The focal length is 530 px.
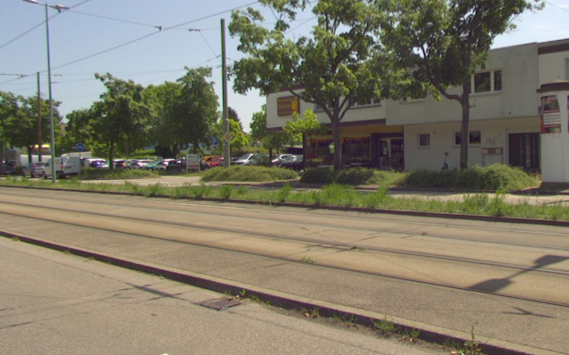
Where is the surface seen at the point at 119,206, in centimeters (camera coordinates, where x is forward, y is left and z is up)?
(1912, 557, -94)

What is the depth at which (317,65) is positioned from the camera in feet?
86.0

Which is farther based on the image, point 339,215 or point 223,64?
point 223,64

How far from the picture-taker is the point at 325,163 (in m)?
35.8

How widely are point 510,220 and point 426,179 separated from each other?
42.2 feet

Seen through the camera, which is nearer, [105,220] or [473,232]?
[473,232]

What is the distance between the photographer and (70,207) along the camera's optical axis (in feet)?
62.5

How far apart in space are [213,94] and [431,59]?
32.3 meters

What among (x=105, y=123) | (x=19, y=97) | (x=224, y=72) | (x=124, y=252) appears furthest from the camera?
(x=19, y=97)

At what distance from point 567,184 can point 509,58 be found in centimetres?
1052

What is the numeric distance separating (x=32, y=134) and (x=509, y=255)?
2520 inches

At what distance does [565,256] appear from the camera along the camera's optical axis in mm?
7308

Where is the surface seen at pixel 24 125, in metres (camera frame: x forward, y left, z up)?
(65.35, 29.67, 5.91)

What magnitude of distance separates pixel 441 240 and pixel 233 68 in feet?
73.5

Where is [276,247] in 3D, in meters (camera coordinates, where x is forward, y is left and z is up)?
(9.06, 0.11, -1.15)

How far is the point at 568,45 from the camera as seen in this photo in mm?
25528

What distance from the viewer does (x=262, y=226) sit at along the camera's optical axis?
12.0 m

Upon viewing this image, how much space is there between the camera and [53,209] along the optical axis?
61.2 feet

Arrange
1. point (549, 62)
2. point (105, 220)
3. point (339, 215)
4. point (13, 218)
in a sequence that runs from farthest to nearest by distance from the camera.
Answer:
point (549, 62), point (13, 218), point (105, 220), point (339, 215)

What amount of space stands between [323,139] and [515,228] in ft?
103

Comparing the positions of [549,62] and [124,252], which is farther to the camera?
[549,62]

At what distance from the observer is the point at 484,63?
86.1 ft

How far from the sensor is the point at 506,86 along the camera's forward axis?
27954mm
